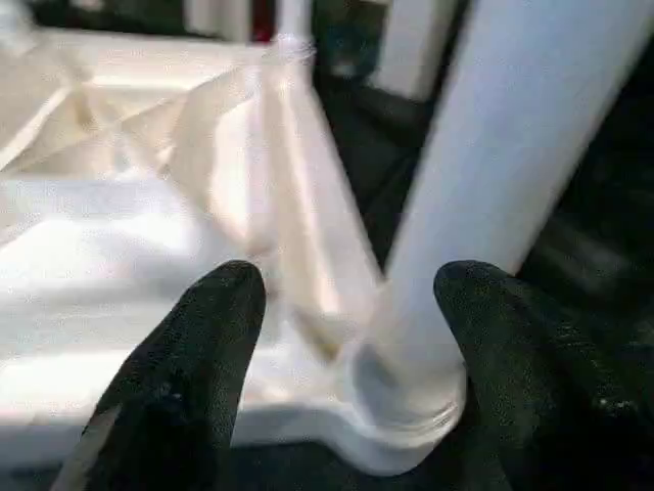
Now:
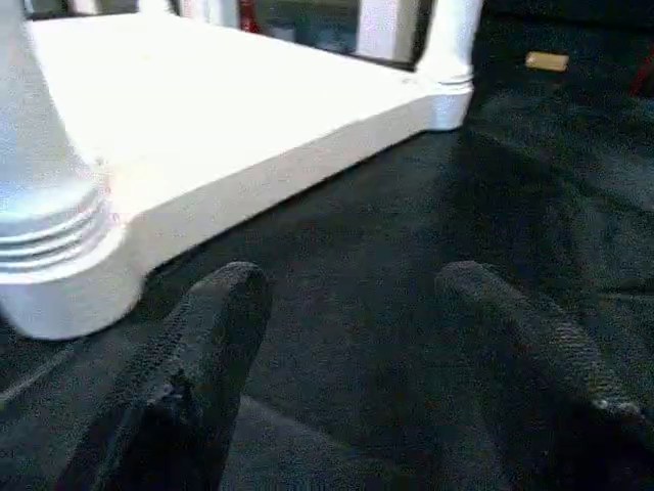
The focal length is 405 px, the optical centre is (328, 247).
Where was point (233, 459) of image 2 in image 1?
out of view
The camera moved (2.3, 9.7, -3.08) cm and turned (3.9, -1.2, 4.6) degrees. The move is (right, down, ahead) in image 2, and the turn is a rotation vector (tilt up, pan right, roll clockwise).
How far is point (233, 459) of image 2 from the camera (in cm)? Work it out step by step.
In image 1: out of view, so can't triangulate
Depth ≈ 15.1 cm
